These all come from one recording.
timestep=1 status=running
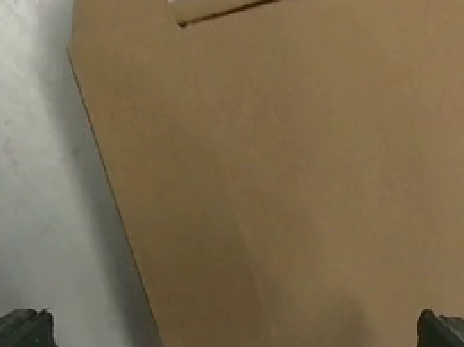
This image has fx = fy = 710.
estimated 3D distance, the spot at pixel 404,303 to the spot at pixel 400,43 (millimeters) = 67
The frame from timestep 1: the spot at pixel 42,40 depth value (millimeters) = 167
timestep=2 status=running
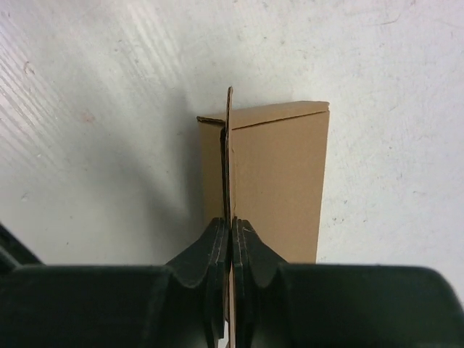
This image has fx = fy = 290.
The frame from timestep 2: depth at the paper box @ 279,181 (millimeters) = 172
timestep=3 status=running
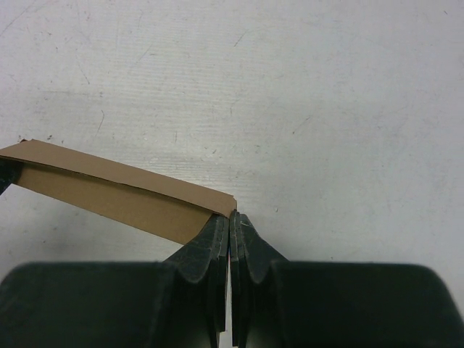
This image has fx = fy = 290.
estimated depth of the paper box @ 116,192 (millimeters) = 157
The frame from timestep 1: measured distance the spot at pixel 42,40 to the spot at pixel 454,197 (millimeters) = 111
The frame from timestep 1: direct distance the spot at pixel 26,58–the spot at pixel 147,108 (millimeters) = 37
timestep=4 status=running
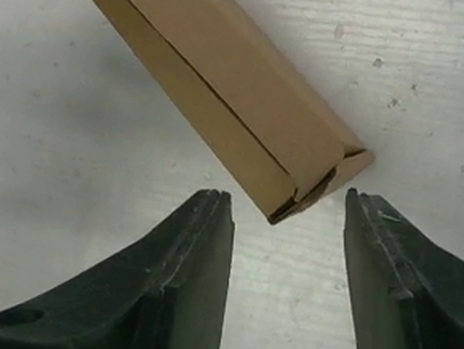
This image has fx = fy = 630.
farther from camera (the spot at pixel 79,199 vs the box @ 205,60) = spot at pixel 79,199
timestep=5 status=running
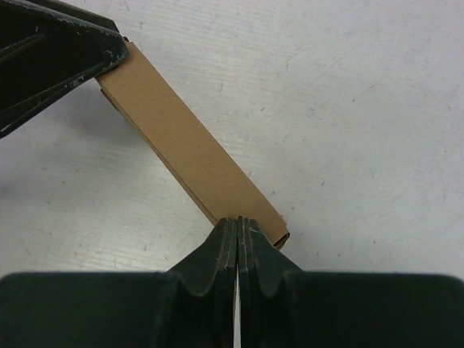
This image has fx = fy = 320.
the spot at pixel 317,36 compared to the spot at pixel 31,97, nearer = spot at pixel 31,97
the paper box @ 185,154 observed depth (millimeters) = 151
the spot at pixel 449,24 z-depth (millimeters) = 247
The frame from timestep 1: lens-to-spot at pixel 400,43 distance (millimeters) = 171
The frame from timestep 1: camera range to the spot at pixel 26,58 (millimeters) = 167
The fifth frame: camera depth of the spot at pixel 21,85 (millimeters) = 135
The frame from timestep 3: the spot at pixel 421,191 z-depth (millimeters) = 239
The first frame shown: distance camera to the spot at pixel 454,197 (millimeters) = 185
